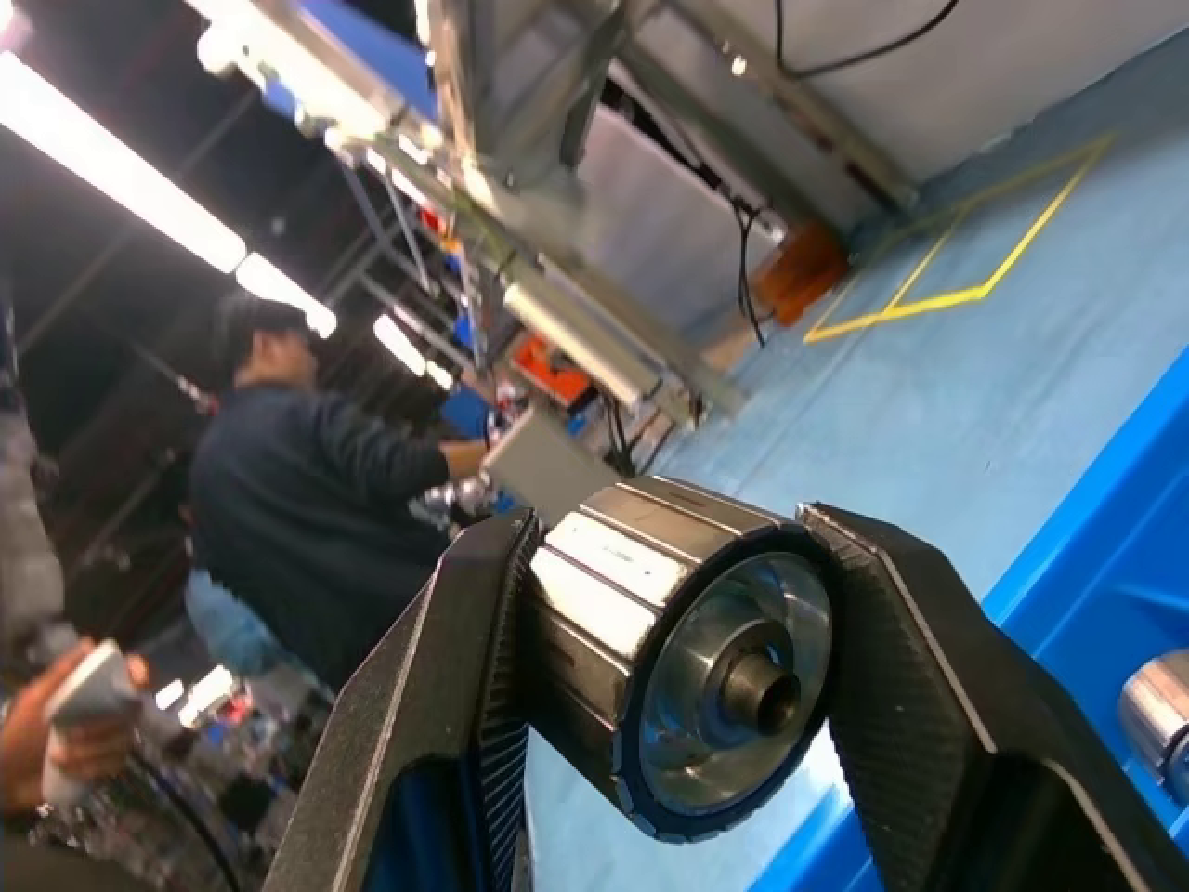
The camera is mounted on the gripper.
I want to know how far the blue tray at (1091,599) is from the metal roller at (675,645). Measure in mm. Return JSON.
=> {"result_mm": 170}
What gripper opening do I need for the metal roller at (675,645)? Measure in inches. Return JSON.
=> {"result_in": 1.5}
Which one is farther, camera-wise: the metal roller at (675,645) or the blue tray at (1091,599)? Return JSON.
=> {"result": "blue tray"}
